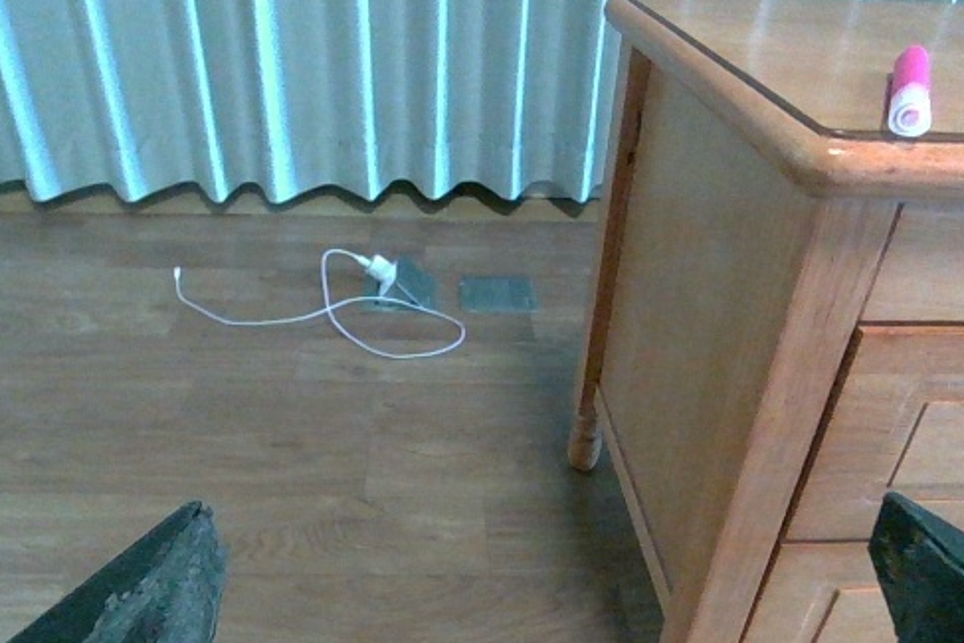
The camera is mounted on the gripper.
(1) Left or right: which way must the jaws travel to line up with the pink marker?
Solution: right
(2) In the wrist cam view, is the pink marker up or down from where the gripper points, and by how much?
Solution: 0.8 centimeters up
(3) How far forward must the end effector still travel before its fingertips draw level with the pink marker?
Solution: 29.7 centimeters
